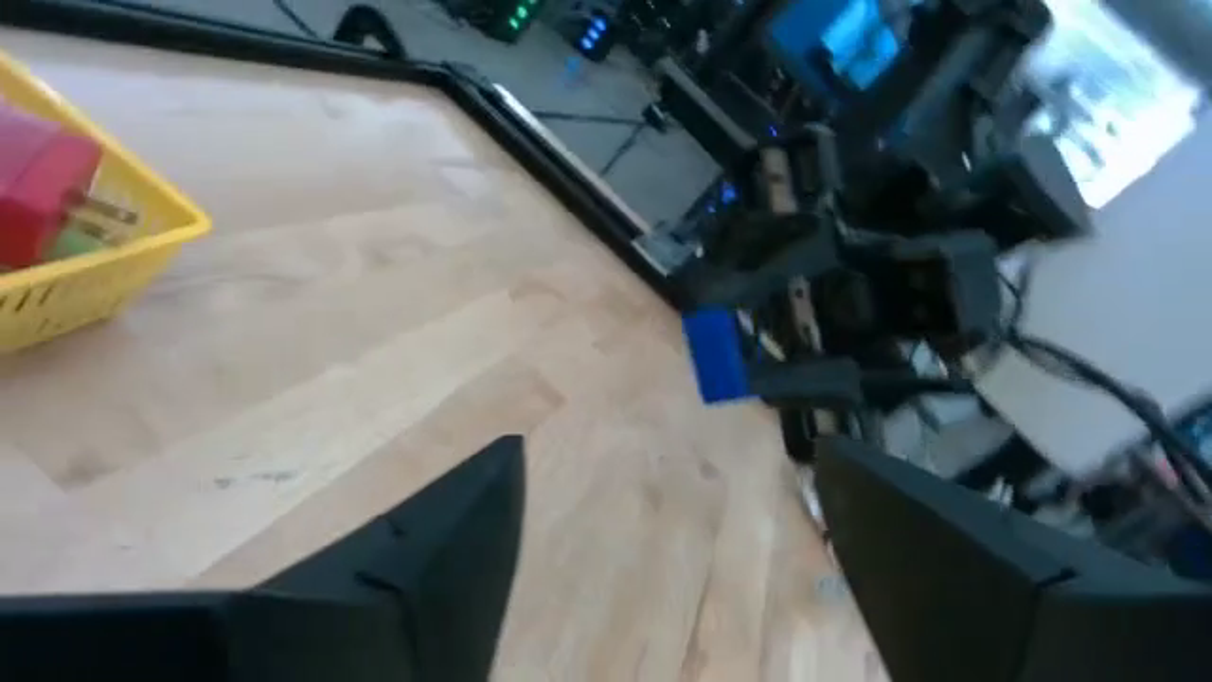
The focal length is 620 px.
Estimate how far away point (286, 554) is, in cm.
22.8
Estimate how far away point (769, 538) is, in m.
0.467
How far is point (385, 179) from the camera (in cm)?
46.3
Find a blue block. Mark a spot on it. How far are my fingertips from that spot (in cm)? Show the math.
Where the fingertips would meet: at (668, 455), depth ≈ 11.0 cm
Blue block: at (709, 324), depth ≈ 23.4 cm
Forward = object depth - fingertip depth = 23.4 - 11.0 = 12.4 cm
Right of the fingertips ≈ 2.7 cm
Down from the fingertips ≈ -2.8 cm
Straight-line distance = √(forward² + right² + down²) = √(12.4² + 2.7² + (-2.8)²) = 13.0 cm
